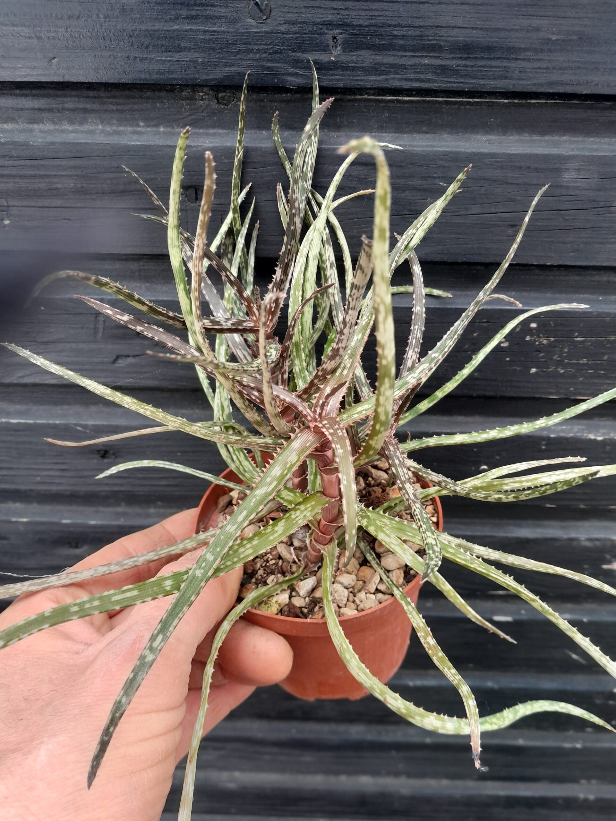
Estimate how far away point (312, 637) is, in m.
0.21
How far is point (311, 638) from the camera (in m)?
0.21
